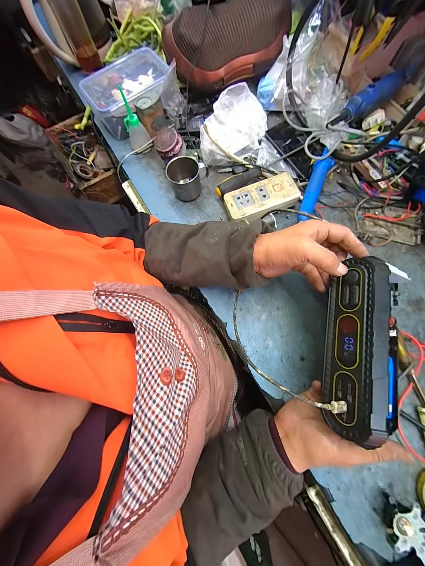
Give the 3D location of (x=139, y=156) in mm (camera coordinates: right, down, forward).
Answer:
(-187, -324, 489)

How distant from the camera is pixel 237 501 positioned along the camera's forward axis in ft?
0.849

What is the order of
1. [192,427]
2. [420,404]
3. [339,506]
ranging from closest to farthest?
1. [192,427]
2. [339,506]
3. [420,404]

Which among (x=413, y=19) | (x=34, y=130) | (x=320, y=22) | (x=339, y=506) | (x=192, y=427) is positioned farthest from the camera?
(x=34, y=130)

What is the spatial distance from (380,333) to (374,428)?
9.7 cm

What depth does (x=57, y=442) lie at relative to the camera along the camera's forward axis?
0.486ft

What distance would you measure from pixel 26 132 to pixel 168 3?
1.387 m

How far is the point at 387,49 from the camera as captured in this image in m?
0.439

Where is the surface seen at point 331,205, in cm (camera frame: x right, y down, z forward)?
(26.8, -17.6, 43.2)

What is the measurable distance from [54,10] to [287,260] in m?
0.787

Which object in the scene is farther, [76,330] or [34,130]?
[34,130]

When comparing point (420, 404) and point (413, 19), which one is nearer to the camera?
point (420, 404)

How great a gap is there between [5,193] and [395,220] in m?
0.635

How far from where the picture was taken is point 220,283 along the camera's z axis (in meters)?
0.316

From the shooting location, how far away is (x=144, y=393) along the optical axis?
0.167 metres

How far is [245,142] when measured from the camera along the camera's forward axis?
43.3cm

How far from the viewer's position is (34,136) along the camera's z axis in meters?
1.294

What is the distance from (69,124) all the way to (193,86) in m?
0.487

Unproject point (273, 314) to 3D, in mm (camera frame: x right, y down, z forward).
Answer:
(118, 60, 371)

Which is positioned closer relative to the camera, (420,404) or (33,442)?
(33,442)

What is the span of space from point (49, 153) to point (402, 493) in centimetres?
230.2

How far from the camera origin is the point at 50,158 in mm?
1471

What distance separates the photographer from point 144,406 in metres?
0.165
